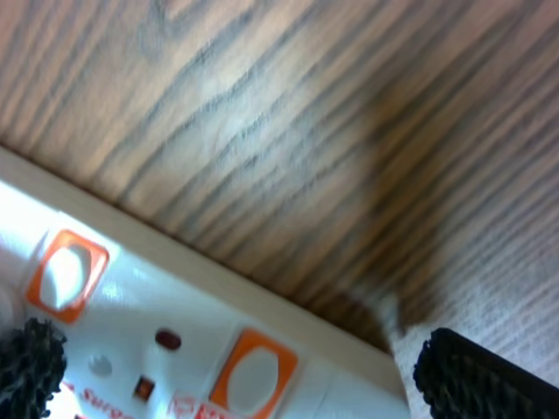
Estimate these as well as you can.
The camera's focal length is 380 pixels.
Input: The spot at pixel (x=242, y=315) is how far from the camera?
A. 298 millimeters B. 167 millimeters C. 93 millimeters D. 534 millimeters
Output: C
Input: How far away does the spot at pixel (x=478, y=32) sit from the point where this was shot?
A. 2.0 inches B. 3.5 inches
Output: B
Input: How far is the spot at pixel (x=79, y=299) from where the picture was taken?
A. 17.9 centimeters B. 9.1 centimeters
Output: B
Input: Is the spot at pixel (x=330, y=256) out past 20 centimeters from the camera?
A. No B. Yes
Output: A
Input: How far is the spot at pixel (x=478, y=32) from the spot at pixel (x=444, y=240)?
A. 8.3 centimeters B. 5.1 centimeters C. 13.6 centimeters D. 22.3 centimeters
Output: B
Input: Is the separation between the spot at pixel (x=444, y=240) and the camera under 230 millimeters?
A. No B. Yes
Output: B
